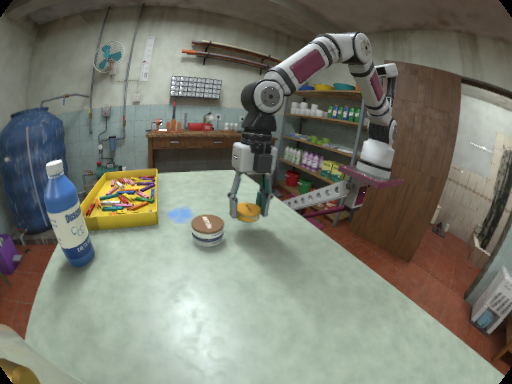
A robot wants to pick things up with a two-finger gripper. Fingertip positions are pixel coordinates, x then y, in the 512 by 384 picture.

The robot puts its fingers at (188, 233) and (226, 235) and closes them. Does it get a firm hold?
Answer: Yes

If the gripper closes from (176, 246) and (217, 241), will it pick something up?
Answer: No

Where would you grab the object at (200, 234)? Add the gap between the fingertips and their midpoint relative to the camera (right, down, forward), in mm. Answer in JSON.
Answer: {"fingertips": [[188, 233], [227, 234]], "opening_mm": 90, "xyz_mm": [-108, 95, 403]}

